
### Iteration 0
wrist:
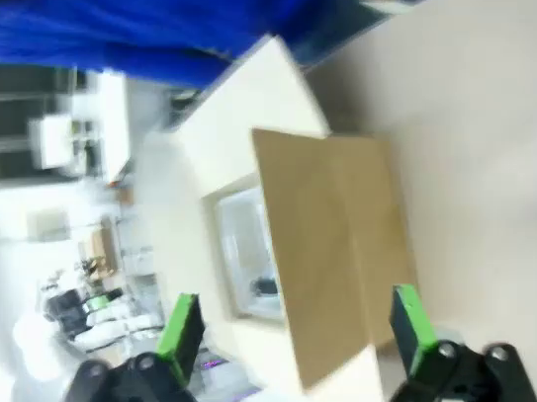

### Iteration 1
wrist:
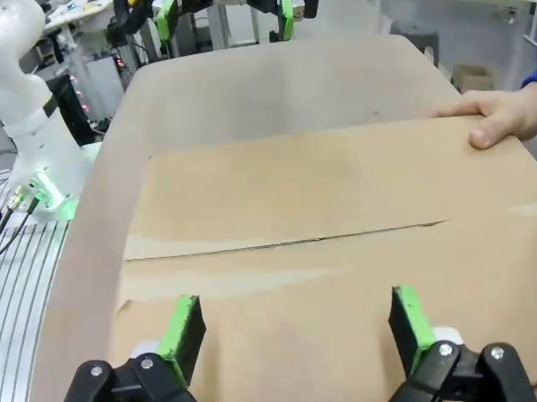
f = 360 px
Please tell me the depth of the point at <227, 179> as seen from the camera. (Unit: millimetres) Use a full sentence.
Measured from the camera, the point at <227, 179> is 276 millimetres away.
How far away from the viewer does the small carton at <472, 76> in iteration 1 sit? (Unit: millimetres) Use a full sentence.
The range from the camera to the small carton at <472, 76> in iteration 1 is 1764 millimetres.
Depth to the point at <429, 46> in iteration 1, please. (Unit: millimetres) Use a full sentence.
The camera sees the point at <429, 46> in iteration 1 at a depth of 1766 millimetres.
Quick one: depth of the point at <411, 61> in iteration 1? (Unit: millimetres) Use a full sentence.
Seen from the camera, the point at <411, 61> in iteration 1 lies at a depth of 602 millimetres.
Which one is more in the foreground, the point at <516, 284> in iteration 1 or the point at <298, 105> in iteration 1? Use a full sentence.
Looking at the point at <516, 284> in iteration 1 and the point at <298, 105> in iteration 1, what sits nearer the lens is the point at <516, 284> in iteration 1.
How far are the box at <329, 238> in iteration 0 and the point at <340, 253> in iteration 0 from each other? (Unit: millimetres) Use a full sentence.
Between the box at <329, 238> in iteration 0 and the point at <340, 253> in iteration 0, the distance is 21 millimetres.
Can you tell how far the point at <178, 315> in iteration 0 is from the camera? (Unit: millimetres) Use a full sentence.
The camera is separated from the point at <178, 315> in iteration 0 by 122 millimetres.
